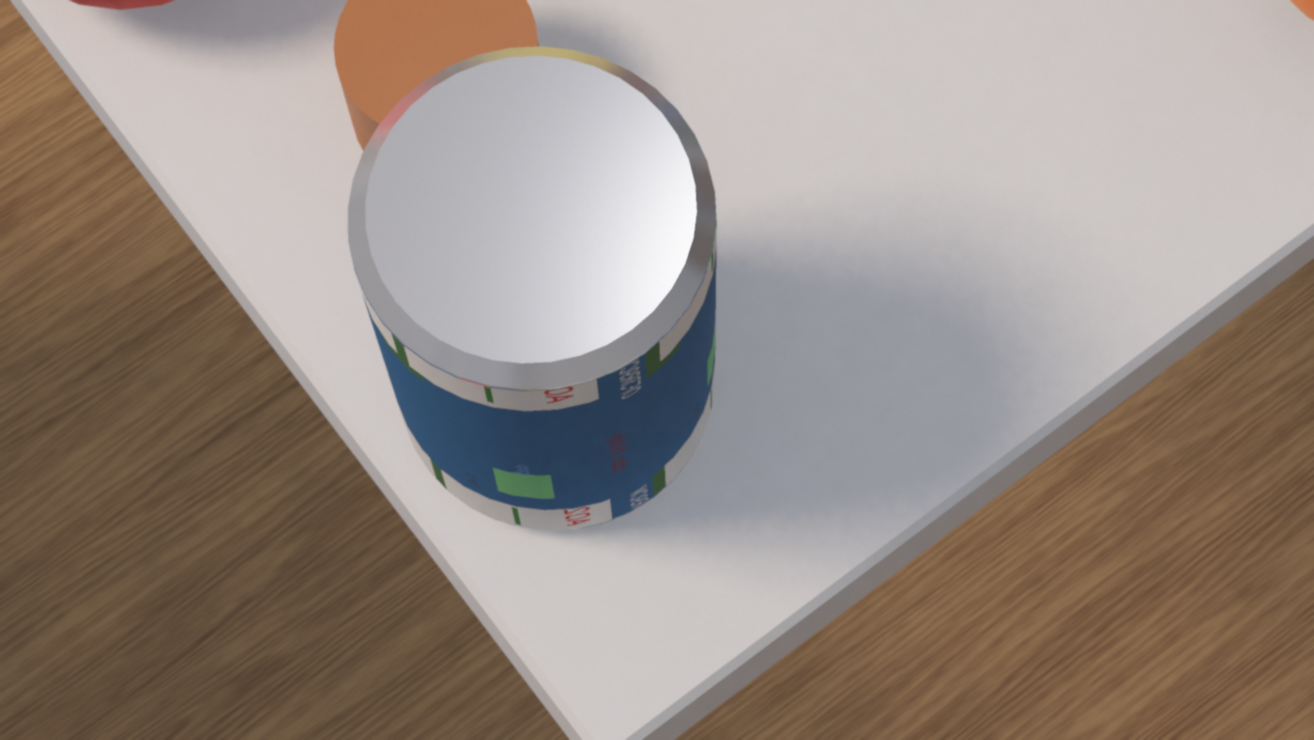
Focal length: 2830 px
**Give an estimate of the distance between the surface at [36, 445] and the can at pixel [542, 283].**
around 98.8 cm

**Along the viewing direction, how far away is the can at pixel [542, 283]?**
around 55.8 cm

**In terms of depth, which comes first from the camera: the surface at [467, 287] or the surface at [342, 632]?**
the surface at [467, 287]

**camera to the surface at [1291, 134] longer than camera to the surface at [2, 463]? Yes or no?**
no

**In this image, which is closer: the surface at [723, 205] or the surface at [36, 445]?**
the surface at [723, 205]

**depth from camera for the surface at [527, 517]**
around 64.3 cm

